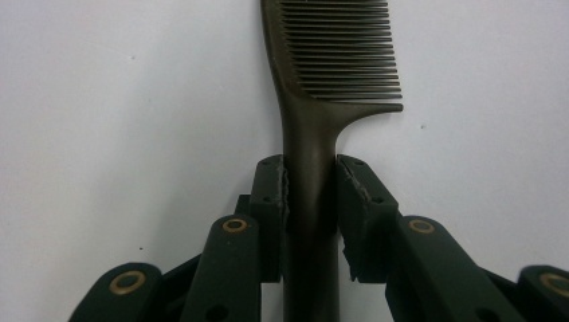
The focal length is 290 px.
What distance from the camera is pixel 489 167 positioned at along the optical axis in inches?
4.36

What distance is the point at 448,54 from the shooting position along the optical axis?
0.385ft

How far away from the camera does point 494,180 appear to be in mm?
110

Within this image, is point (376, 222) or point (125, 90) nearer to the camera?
point (376, 222)

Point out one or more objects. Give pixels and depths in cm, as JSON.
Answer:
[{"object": "handle", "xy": [309, 201], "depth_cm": 8.9}, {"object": "comb", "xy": [342, 46], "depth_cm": 9.8}]

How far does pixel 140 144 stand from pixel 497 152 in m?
0.144

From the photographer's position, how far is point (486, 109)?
113 mm

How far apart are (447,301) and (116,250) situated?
12.1 centimetres

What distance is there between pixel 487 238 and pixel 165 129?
134mm

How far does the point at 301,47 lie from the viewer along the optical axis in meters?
0.098

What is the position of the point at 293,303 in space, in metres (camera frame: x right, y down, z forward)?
(0.003, 0.043, 0.087)

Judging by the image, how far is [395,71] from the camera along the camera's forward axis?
0.353 feet

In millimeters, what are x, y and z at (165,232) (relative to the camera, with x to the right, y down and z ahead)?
(-48, 29, 118)

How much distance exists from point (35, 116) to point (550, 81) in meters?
0.217

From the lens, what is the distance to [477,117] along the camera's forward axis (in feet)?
0.372

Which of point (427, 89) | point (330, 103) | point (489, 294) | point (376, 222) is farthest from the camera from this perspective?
point (427, 89)

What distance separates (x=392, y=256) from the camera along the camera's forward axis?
0.069 meters

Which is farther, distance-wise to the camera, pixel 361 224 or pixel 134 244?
pixel 134 244
